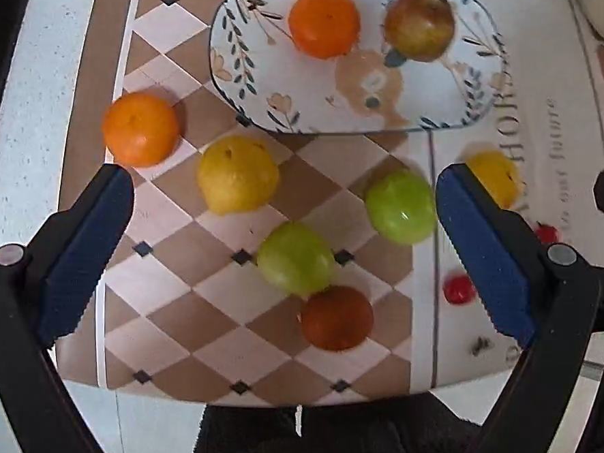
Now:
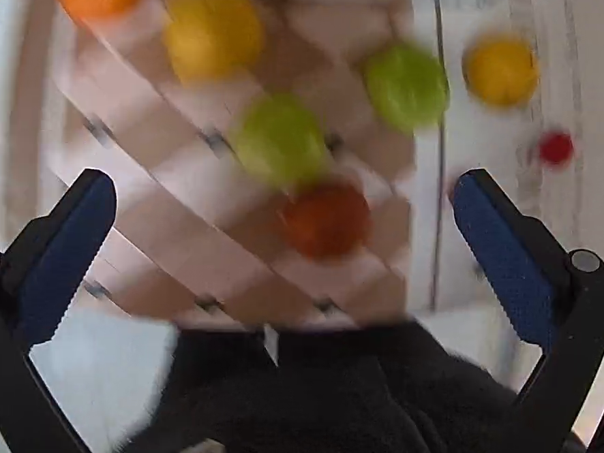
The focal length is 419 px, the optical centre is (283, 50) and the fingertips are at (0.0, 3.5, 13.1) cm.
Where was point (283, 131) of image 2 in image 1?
[296, 248]
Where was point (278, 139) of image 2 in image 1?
[292, 256]
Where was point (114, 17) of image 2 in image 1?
[155, 163]
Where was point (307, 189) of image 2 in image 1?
[318, 293]
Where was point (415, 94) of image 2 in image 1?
[410, 211]
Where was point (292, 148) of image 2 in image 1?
[305, 263]
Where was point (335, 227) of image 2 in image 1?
[342, 320]
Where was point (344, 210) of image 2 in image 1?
[350, 311]
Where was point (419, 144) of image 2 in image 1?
[416, 250]
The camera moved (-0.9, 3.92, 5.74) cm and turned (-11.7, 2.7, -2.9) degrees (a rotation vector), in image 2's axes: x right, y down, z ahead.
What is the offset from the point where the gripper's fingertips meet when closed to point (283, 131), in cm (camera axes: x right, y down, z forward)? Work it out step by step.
In image 1: (296, 248)
Lens distortion: too large to triangulate
Depth ≈ 24.4 cm
Right of the camera = (x − centre x) × depth ÷ focal length = (283 − 283) × 24.4 ÷ 419 = 0.0 cm
Down from the camera = (y − centre y) × depth ÷ focal length = (131 − 50) × 24.4 ÷ 419 = 4.7 cm
Offset = (right, down, depth) − fingertips = (0.0, 4.7, 24.4) − (0.0, 3.5, 13.1) = (0.0, 1.2, 11.3) cm
Between the fingers? no
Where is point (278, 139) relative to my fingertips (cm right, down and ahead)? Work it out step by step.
In image 1: (292, 256)
Lens distortion: too large to triangulate
Depth ≈ 23.9 cm
Right of the camera = (x − centre x) × depth ÷ focal length = (278 − 283) × 23.9 ÷ 419 = -0.3 cm
Down from the camera = (y − centre y) × depth ÷ focal length = (139 − 50) × 23.9 ÷ 419 = 5.1 cm
Offset = (right, down, depth) − fingertips = (-0.3, 5.1, 23.9) − (0.0, 3.5, 13.1) = (-0.3, 1.6, 10.8) cm
Between the fingers? no
